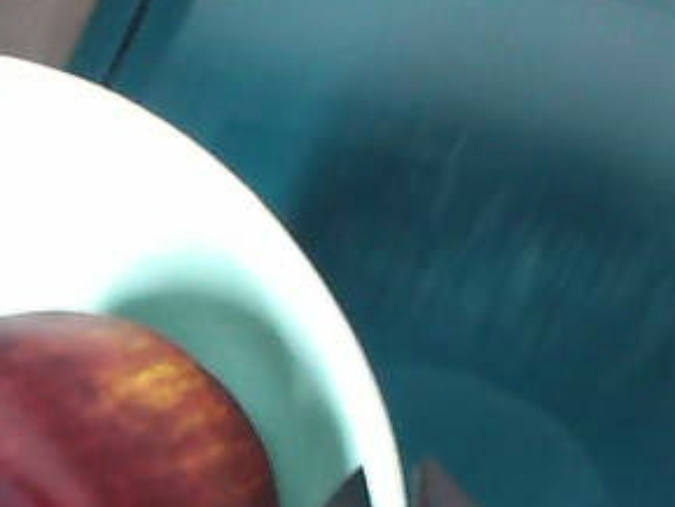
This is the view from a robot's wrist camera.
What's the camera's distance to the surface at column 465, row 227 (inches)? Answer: 9.5
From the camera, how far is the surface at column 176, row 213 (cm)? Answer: 13.9
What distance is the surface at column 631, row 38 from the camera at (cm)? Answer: 24.1
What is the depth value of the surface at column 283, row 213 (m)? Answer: 0.258
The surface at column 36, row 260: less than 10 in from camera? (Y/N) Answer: Y
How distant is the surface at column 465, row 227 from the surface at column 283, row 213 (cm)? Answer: 4.6
